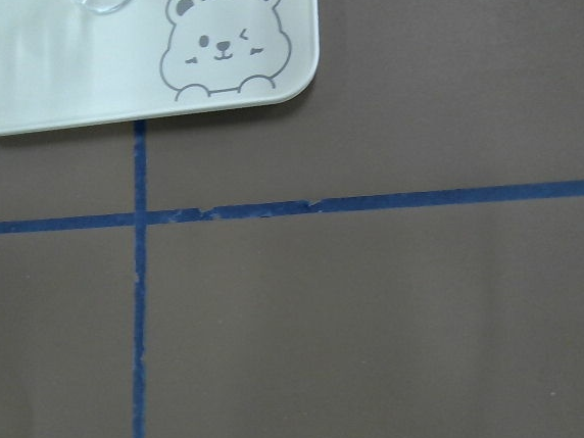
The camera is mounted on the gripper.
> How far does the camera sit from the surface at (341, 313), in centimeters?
About 32.1 centimeters from the camera.
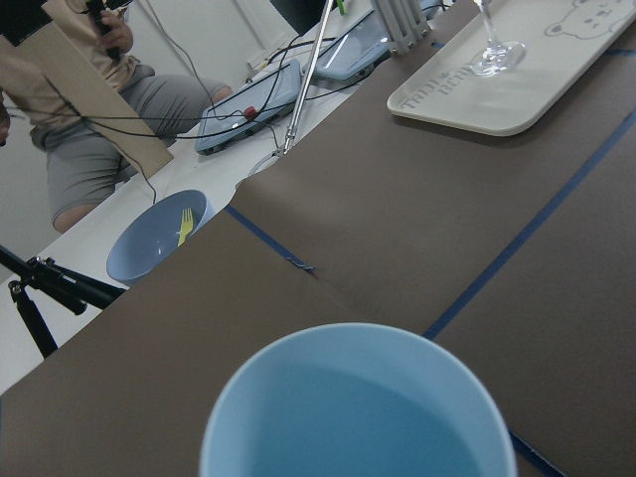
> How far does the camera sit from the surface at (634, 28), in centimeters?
About 50.4 centimeters from the camera.
